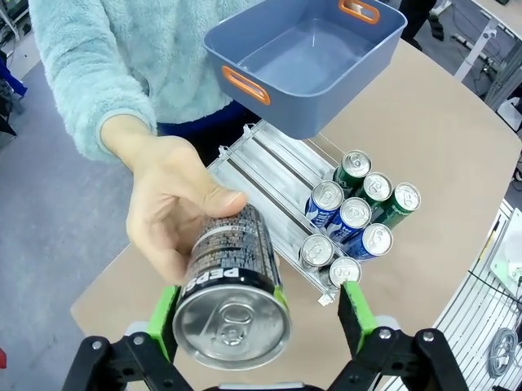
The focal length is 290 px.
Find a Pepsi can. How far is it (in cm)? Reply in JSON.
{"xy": [352, 217], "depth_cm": 44.7}
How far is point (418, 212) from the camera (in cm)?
58.7
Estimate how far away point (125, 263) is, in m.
0.58
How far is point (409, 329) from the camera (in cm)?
51.1
